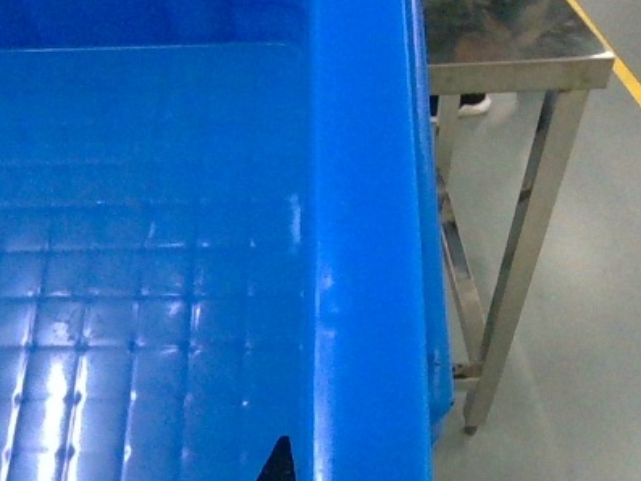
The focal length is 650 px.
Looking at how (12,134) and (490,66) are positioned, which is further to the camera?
(490,66)

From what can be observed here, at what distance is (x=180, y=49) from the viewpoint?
1.019 ft

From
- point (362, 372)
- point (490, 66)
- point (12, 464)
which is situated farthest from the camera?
point (490, 66)

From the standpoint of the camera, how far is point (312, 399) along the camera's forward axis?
78 mm

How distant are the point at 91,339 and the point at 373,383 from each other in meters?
0.199

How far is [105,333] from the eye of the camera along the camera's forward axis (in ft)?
0.827

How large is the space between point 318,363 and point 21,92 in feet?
0.906

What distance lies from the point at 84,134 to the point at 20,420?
0.131 meters

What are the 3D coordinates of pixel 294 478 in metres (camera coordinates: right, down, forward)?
(-0.003, 0.029, 0.077)

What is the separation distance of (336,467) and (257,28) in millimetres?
263

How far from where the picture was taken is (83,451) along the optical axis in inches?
9.05

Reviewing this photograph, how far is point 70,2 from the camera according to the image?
0.944ft

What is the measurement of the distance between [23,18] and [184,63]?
0.245 ft

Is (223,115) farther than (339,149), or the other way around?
(223,115)

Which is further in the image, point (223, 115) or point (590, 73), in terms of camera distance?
point (590, 73)

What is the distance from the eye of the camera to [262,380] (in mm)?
240

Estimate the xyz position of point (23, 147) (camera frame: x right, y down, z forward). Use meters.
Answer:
(-0.135, -0.042, 0.290)

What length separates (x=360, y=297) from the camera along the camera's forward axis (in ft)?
0.276

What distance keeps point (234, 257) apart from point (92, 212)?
67mm

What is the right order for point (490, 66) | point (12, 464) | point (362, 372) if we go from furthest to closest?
point (490, 66), point (12, 464), point (362, 372)

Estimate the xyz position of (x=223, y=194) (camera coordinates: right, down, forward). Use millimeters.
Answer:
(-42, -19, 280)

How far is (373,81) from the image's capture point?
9.7cm

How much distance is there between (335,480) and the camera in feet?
0.240
